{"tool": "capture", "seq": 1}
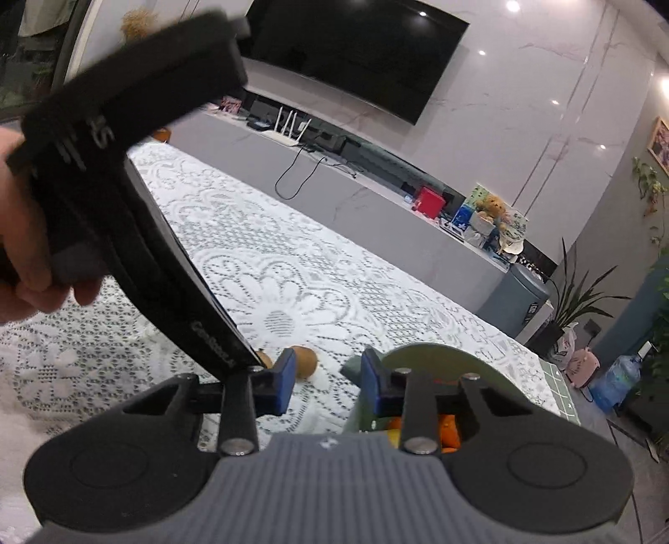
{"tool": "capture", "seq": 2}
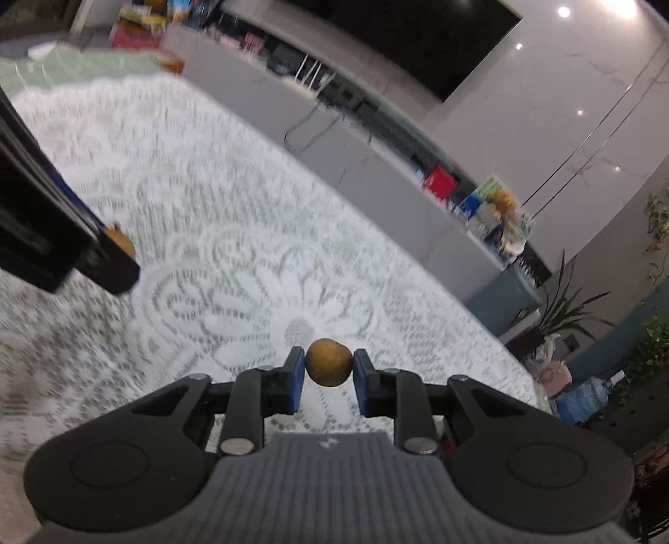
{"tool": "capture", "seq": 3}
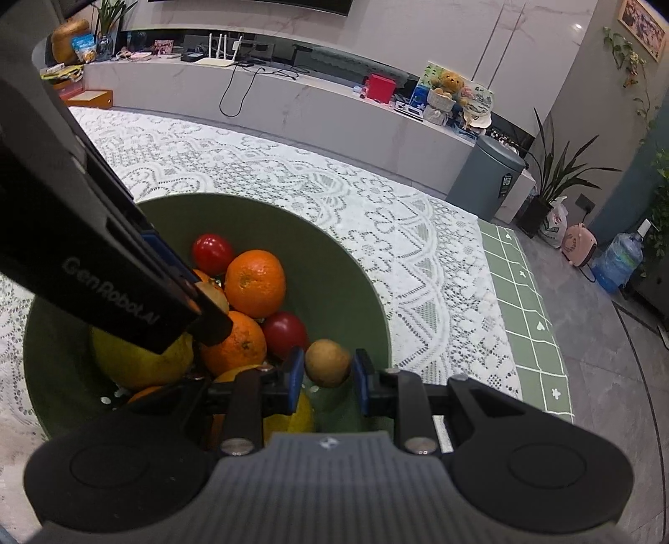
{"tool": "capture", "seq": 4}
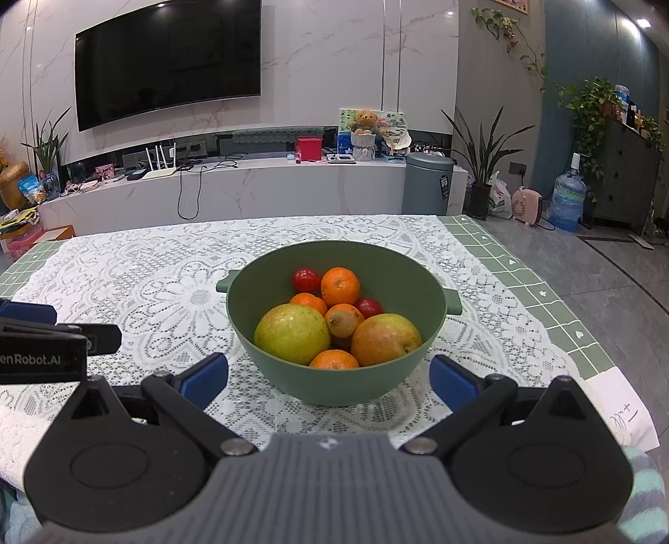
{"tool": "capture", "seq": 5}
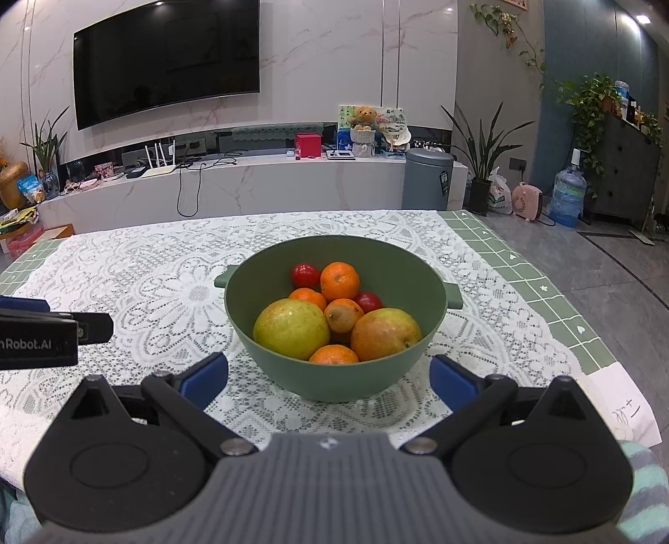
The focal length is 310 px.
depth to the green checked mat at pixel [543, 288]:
0.41 m
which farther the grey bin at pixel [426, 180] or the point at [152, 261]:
the grey bin at pixel [426, 180]
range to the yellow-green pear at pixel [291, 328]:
0.26 m
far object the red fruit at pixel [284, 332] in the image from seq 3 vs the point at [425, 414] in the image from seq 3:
the red fruit at pixel [284, 332] in the image from seq 3
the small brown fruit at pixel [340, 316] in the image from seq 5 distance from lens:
0.28 m
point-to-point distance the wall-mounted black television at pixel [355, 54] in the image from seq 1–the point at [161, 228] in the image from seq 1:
1.71 m
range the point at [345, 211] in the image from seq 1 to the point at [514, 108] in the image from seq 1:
1.12 m
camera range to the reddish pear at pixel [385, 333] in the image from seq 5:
0.25 m
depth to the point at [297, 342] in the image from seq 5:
0.26 m
